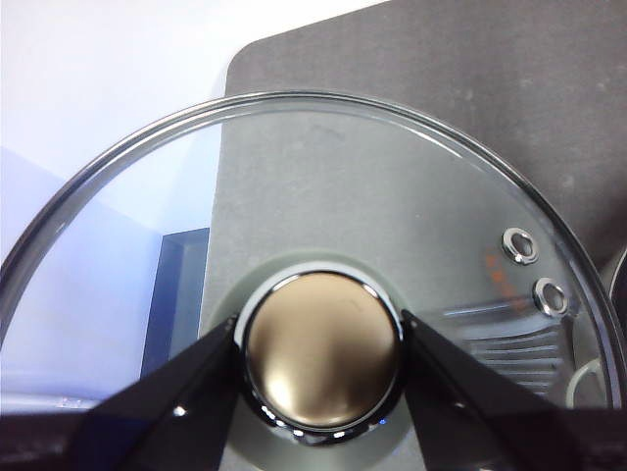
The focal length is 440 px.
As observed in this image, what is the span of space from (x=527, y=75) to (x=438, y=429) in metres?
0.562

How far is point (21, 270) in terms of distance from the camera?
0.176m

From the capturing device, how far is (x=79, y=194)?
184 mm

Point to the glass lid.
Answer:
(343, 177)

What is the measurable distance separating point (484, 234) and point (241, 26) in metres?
0.550

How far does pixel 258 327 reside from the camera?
11.0 cm

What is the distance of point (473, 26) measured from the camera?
0.606 metres

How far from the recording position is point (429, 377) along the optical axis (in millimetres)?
99

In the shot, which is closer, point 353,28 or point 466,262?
point 466,262

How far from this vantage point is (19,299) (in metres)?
0.183

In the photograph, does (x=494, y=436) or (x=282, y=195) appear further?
(x=282, y=195)

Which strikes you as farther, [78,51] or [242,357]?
[78,51]

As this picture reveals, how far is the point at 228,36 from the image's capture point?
761 millimetres

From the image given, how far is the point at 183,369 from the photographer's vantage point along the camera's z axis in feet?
0.310

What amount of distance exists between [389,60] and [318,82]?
0.109 m

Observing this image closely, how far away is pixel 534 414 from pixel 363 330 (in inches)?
1.89

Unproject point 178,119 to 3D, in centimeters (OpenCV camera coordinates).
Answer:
(-6.3, -5.2, 19.8)

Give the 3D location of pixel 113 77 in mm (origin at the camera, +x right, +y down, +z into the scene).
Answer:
(-372, -285, 802)
